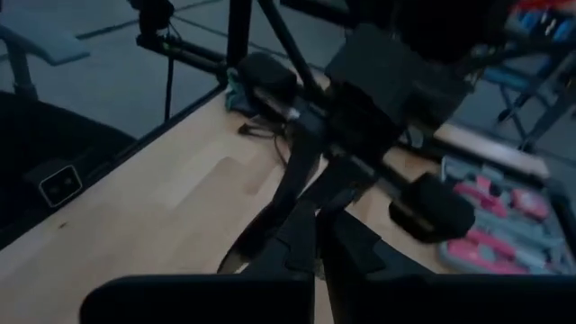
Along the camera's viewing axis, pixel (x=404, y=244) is 44.1 cm out.
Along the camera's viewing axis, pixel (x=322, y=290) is 36.5 cm out.
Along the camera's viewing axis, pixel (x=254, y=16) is 68.3 cm out.
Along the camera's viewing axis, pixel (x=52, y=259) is 32.8 cm out.
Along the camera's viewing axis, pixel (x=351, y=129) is 19.5 cm out.
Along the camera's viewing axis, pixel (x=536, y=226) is 49.9 cm out.
